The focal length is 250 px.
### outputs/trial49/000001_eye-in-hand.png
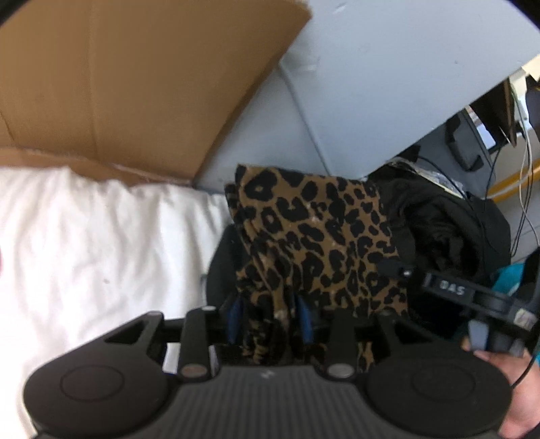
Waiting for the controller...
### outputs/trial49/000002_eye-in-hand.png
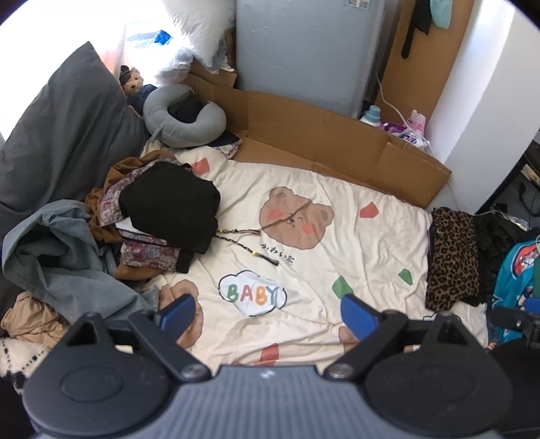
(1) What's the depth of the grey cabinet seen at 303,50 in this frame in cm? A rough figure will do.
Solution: roughly 64 cm
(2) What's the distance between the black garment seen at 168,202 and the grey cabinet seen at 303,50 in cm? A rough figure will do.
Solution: roughly 62 cm
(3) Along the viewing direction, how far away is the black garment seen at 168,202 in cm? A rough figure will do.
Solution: roughly 60 cm
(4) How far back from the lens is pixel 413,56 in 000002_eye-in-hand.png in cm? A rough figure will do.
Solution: roughly 66 cm
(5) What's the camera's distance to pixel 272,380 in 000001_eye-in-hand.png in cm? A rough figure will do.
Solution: roughly 6 cm
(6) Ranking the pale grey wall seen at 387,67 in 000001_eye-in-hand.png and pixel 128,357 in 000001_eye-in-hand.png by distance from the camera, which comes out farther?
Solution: the pale grey wall seen at 387,67 in 000001_eye-in-hand.png
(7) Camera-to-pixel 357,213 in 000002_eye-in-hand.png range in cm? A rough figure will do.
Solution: roughly 77 cm
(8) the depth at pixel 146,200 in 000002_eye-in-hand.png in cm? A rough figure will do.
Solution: roughly 57 cm
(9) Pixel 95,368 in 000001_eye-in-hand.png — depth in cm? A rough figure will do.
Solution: roughly 5 cm
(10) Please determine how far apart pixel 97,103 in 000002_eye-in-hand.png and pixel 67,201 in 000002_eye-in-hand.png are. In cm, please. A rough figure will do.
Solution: roughly 30 cm
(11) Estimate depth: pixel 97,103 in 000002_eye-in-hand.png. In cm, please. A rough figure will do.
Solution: roughly 55 cm
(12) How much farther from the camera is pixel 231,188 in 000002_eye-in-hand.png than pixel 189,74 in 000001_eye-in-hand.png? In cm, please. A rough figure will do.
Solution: 66 cm
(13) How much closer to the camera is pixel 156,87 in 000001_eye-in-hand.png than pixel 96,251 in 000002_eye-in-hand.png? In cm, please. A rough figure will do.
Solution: 38 cm
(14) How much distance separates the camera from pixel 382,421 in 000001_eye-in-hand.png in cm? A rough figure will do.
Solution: roughly 4 cm
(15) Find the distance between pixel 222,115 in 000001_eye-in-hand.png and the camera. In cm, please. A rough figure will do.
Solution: roughly 17 cm
